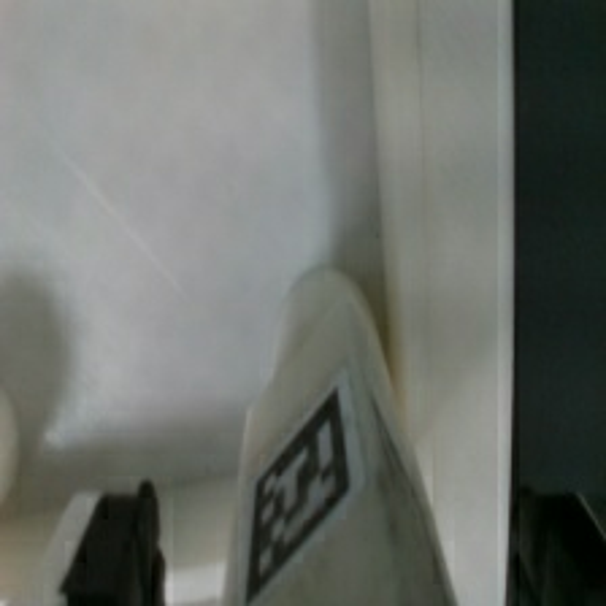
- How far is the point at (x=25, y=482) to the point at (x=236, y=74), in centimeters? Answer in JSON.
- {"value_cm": 10.3}
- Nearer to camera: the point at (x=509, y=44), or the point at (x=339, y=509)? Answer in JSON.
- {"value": "point at (x=339, y=509)"}
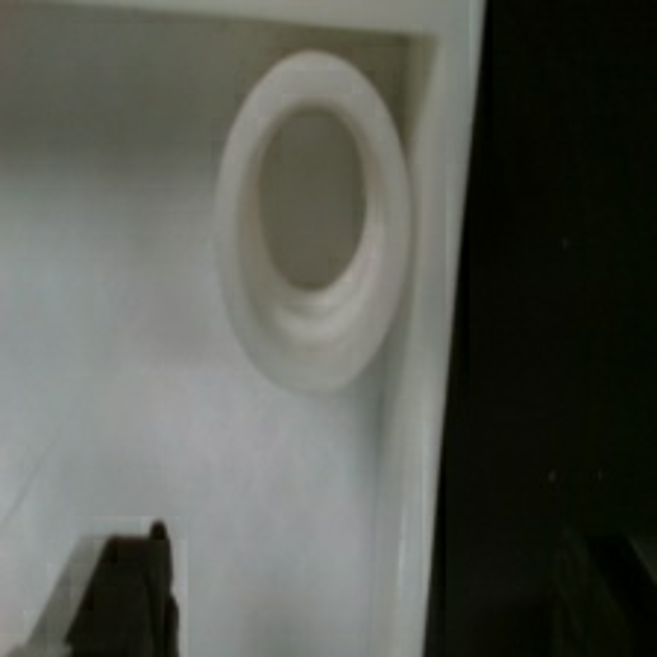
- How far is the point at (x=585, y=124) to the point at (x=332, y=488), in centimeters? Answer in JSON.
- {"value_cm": 7.7}
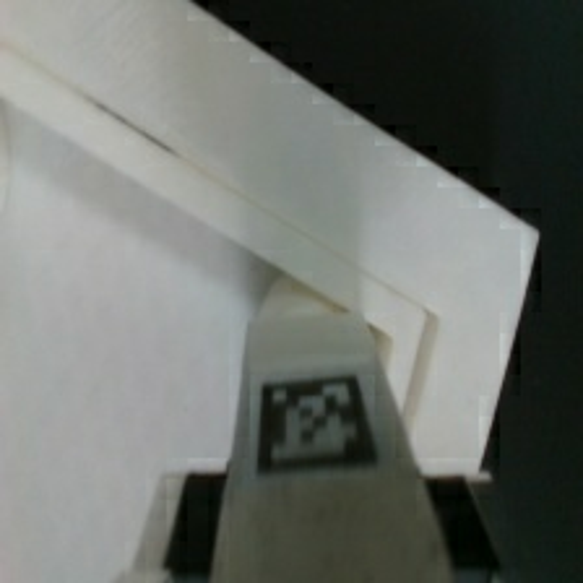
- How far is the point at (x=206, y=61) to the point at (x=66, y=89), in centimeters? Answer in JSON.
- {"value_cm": 3.4}
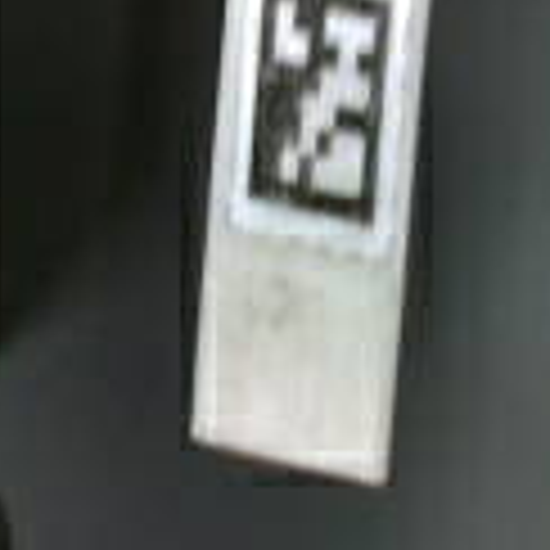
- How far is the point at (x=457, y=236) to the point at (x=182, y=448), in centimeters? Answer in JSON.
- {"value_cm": 5.9}
